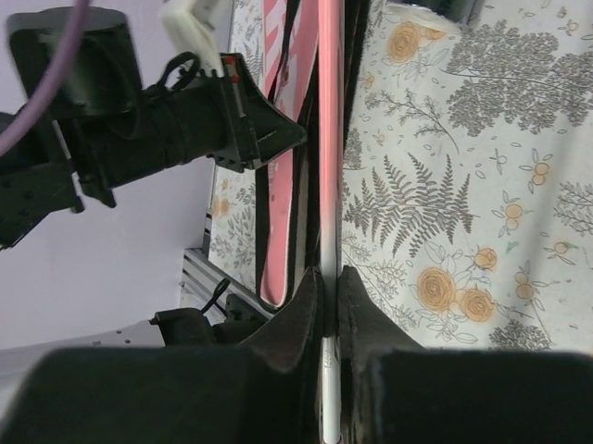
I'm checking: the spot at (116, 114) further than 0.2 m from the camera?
Yes
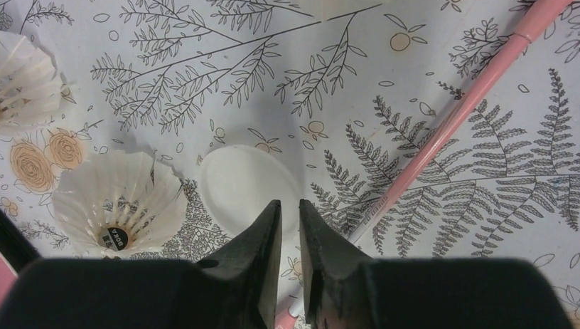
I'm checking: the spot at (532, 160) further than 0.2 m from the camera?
No
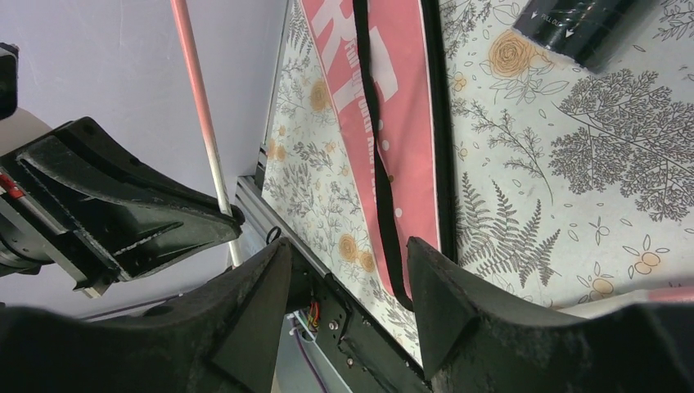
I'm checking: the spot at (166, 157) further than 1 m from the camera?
No
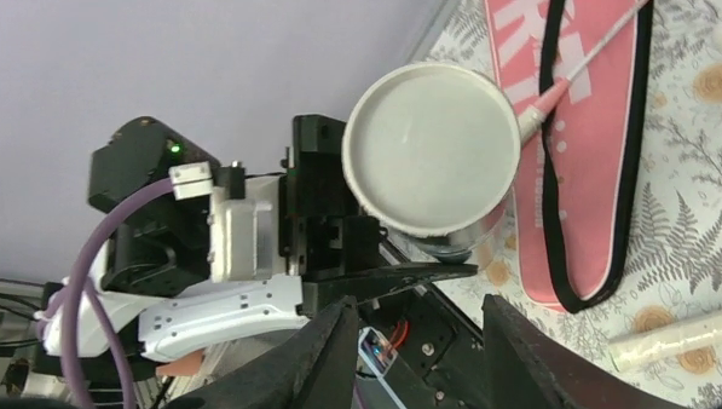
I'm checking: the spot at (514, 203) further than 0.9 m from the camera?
No
